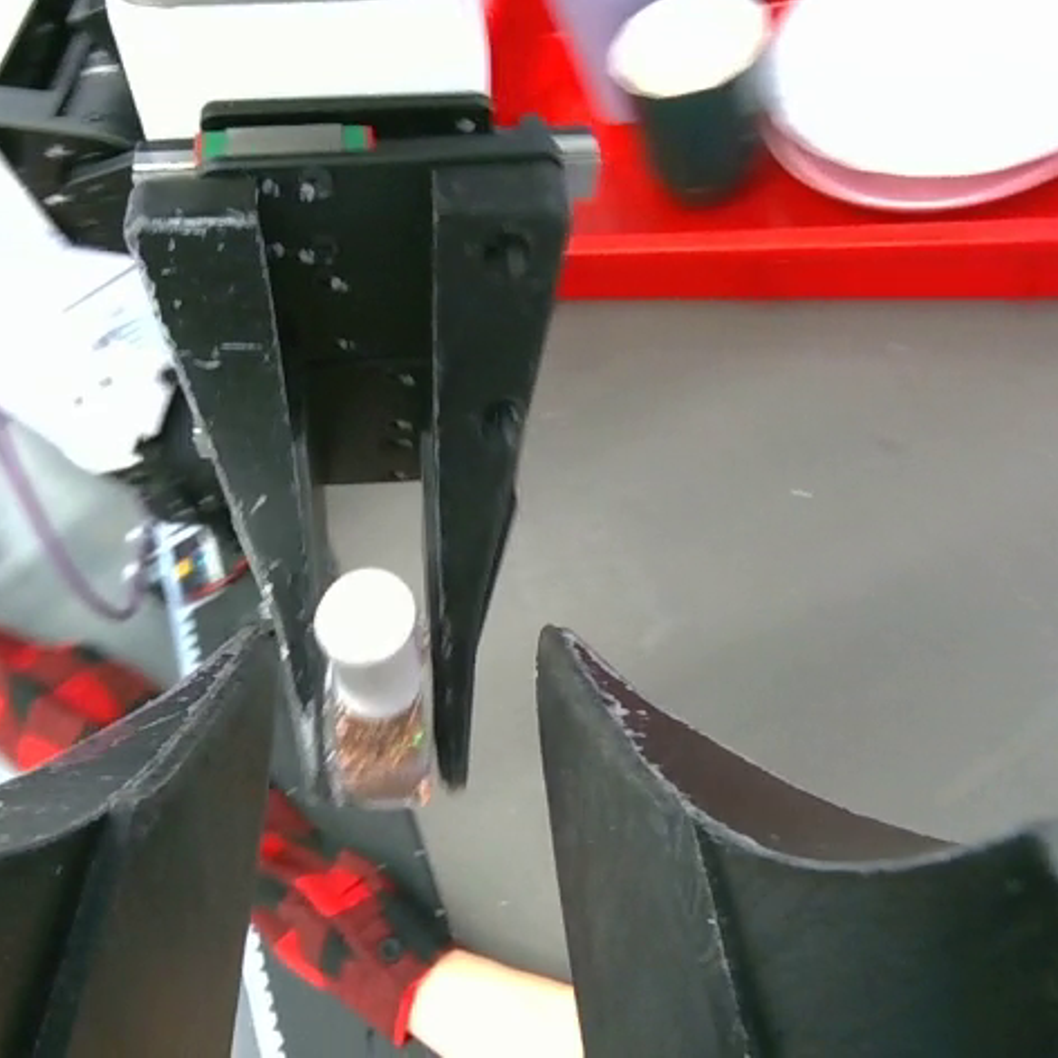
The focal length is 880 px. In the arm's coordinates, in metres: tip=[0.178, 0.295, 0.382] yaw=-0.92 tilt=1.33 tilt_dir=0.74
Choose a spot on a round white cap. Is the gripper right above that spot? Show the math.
Round white cap: at (368, 615)
Where the gripper would land: (408, 646)
Offset right in the picture ≈ -0.003 m
Offset up in the picture ≈ 0.002 m
Picture right, in the arm's axes = (cos(yaw), sin(yaw)) = (cos(-0.92), sin(-0.92)) = (0.606, -0.796)
Picture up, in the arm's axes = (-sin(yaw), cos(yaw)) = (0.796, 0.606)
Move = offset right · picture right + offset up · picture up = -0.003 · (0.606, -0.796) + 0.002 · (0.796, 0.606) = (0.000, 0.004) m
Goal = tip + move = (0.178, 0.295) + (0.000, 0.004) = (0.178, 0.299) m
Distance to move = √(0.000² + 0.004²) = 0.004 m
Lined up (within 0.02 m)? 0.004 < 0.02, so yes
